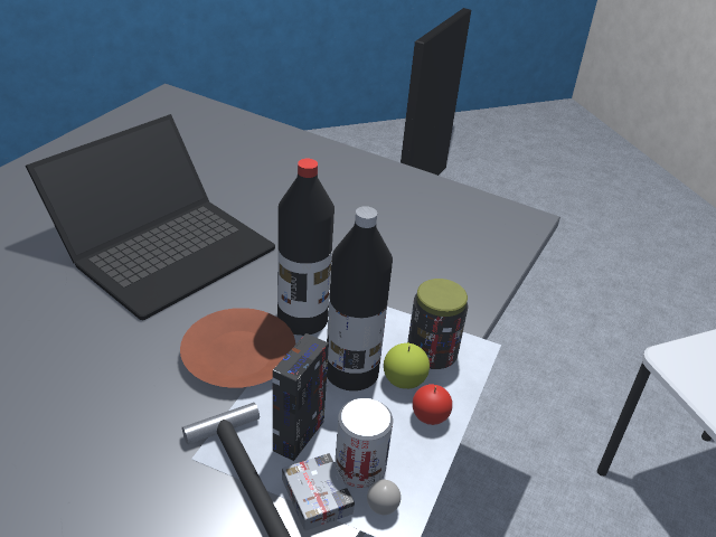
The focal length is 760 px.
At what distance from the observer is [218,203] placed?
1600 millimetres

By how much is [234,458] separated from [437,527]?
1.048 metres

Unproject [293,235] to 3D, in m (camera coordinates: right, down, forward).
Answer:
(-0.099, -0.051, 1.174)

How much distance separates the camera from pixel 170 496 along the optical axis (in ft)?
3.393

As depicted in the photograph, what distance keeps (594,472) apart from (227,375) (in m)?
1.325

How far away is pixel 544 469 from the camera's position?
2.122 m

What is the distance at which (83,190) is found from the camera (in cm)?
141.4

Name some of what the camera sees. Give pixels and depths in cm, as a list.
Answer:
- laptop [142,217]: 148.5 cm
- box [299,396]: 102.0 cm
- jar [439,320]: 118.4 cm
- can [363,442]: 99.9 cm

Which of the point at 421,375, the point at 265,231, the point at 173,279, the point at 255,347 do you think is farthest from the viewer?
the point at 265,231

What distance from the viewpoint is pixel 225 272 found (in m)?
1.403

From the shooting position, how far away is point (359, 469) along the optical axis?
1.034 m

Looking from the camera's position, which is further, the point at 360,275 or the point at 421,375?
the point at 421,375

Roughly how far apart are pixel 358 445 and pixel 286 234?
35.5 centimetres

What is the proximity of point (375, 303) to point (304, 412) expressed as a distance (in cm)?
18.4

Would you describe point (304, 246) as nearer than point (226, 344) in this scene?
Yes

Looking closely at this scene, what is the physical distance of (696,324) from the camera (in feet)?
8.732

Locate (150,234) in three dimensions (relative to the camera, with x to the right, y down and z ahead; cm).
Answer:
(-40.1, -6.6, 147.5)

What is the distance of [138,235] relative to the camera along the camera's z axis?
147.1 cm
